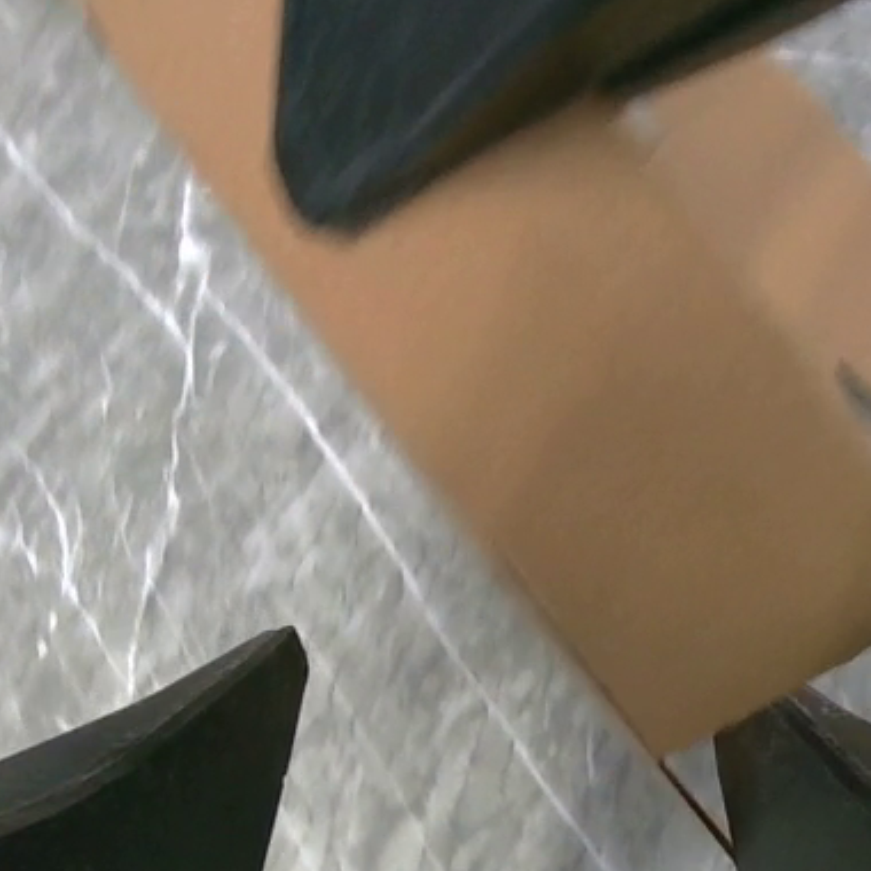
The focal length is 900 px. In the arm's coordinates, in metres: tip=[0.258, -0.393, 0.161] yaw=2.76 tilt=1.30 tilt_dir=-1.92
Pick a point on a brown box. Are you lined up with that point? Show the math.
Brown box: pixel (599, 328)
Where the gripper would land if lowered straight down: (574, 795)
Error right in the picture: about 0.019 m
Error up in the picture: about 0.027 m
Picture right, in the arm's axes = (cos(yaw), sin(yaw)) = (cos(2.76), sin(2.76)) = (-0.928, 0.372)
Picture up, in the arm's axes = (-sin(yaw), cos(yaw)) = (-0.372, -0.928)
Move = error right * picture right + error up * picture up = 0.019 * (-0.928, 0.372) + 0.027 * (-0.372, -0.928) = (-0.028, -0.018) m
New position = tip + move = (0.258, -0.393) + (-0.028, -0.018) = (0.230, -0.411) m
Distance to move = sqrt((-0.028)^2 + (-0.018)^2) = 0.033 m
Lined up (within 0.02 m)? 0.033 >= 0.02, so no
